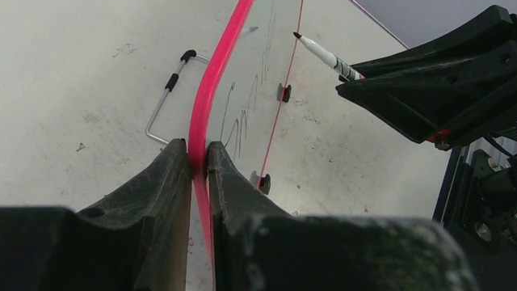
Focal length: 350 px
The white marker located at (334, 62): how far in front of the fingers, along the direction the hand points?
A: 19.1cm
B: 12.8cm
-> B
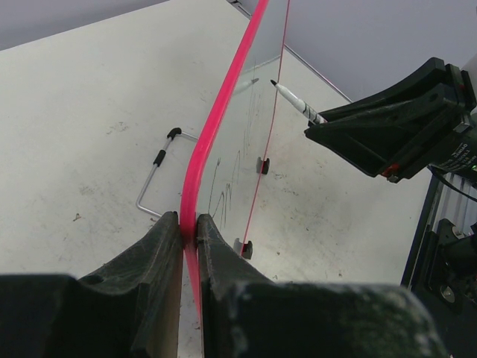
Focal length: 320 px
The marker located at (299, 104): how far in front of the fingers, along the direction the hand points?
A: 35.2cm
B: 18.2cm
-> B
